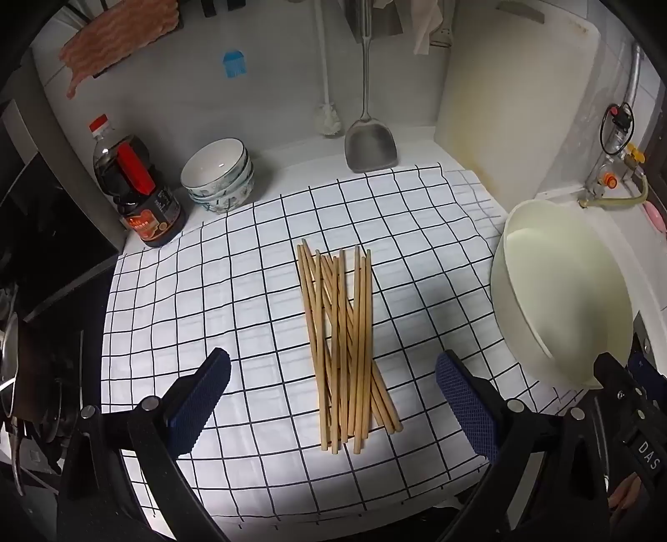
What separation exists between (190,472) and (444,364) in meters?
0.313

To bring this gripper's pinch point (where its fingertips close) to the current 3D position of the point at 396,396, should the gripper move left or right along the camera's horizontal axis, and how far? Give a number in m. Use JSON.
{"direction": "right", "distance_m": 0.070}

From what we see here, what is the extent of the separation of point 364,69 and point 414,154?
0.742ft

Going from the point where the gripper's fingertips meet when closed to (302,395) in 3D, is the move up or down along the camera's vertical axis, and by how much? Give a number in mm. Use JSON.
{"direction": "down", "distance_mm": 94}

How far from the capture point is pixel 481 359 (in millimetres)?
265

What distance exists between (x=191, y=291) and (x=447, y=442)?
38.7 cm

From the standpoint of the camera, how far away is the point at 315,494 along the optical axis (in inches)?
7.82

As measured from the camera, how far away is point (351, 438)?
9.23 inches

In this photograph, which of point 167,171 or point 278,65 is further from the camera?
point 167,171

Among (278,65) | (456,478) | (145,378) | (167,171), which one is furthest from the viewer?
(167,171)

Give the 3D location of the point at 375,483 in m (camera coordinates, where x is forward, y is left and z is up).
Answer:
(0.203, -0.044, -0.214)

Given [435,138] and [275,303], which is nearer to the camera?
[275,303]

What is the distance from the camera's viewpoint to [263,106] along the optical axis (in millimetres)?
356

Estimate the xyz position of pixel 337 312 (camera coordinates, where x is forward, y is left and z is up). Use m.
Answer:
(0.305, -0.005, -0.041)

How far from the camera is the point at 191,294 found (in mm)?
333

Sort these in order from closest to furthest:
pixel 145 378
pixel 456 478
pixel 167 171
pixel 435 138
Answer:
1. pixel 456 478
2. pixel 145 378
3. pixel 167 171
4. pixel 435 138

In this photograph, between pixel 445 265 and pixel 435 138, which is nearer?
pixel 445 265

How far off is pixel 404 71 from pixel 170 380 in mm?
634

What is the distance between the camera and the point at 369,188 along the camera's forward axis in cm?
39.7

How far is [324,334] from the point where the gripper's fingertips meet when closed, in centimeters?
17.0

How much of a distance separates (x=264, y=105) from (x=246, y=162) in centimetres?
11.9

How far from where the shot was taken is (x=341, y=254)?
346 millimetres

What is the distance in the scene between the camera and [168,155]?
35.9 centimetres

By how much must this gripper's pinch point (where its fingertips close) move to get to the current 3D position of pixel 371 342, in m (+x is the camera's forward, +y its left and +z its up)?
(0.157, -0.044, -0.038)

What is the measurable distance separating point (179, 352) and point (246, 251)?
0.579ft

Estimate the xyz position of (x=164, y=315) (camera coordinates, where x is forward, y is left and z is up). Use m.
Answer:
(0.317, 0.251, -0.054)

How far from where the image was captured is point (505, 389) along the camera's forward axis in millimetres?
240
